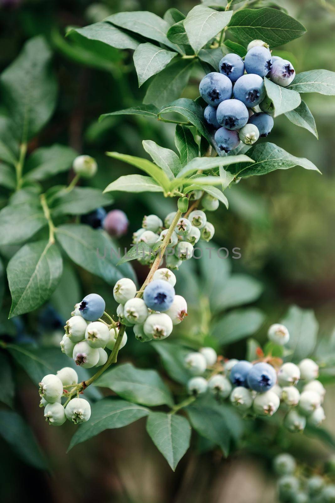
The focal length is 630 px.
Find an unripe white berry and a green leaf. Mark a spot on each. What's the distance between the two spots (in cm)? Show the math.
Unripe white berry: pixel (178, 310), depth ~ 27.0 cm
Green leaf: pixel (269, 161), depth ~ 28.9 cm
Gap across the image ~ 7.8 cm
Depth gap = 28.9 - 27.0 = 1.9 cm
Straight-line distance = sqrt(gap across the image**2 + depth gap**2) = sqrt(7.8**2 + 1.9**2) = 8.0 cm
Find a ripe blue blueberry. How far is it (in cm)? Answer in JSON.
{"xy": [215, 88], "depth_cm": 28.0}
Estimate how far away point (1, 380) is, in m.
0.363
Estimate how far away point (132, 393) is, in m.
0.343
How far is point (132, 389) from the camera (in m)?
0.345
